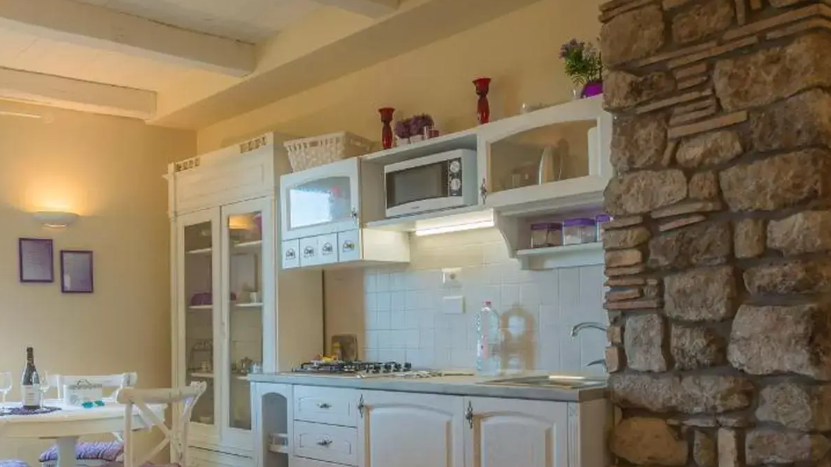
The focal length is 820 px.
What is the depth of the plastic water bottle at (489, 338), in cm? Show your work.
Edge pixels: (489, 300), (489, 376)
True size ≈ 35.1 cm
Size in pixels = 376 - 300 = 76 px
Distance from the camera = focal length · true size / size in pixels = 820 · 35.1 / 76 = 378.7 cm
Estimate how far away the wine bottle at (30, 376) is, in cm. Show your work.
Edge pixels: (32, 347), (32, 407)
True size ≈ 30.2 cm
Size in pixels = 407 - 347 = 60 px
Distance from the camera = focal length · true size / size in pixels = 820 · 30.2 / 60 = 412.7 cm
